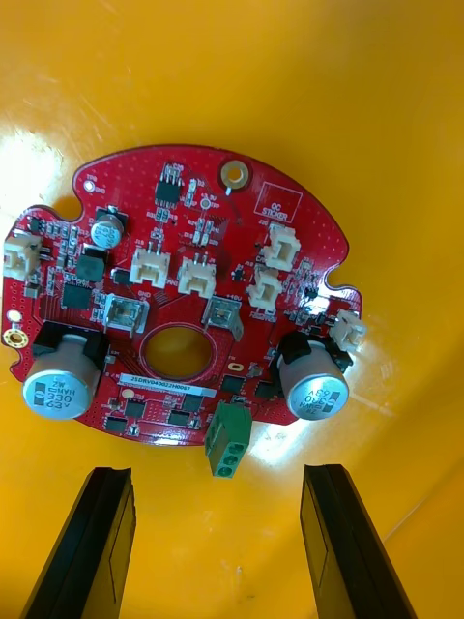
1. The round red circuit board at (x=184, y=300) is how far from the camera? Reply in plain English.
The distance from the camera to the round red circuit board at (x=184, y=300) is 96mm.
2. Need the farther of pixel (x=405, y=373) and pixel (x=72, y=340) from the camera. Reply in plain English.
Comparing how far pixel (x=405, y=373) and pixel (x=72, y=340) are from the camera, the farther is pixel (x=405, y=373).
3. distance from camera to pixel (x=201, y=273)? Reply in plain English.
Relative to the camera, pixel (x=201, y=273) sits at a depth of 87mm.
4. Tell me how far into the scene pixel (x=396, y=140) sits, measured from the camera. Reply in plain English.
From where the picture was taken, pixel (x=396, y=140) is about 98mm away.
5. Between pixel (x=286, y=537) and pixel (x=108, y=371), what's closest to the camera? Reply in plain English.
Between pixel (x=286, y=537) and pixel (x=108, y=371), the one closer to the camera is pixel (x=108, y=371).
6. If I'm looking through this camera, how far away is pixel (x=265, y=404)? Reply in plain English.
The camera's distance to pixel (x=265, y=404) comes out to 117mm.
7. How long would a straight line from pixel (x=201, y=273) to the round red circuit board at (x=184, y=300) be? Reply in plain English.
The actual distance between pixel (x=201, y=273) and the round red circuit board at (x=184, y=300) is close to 12mm.
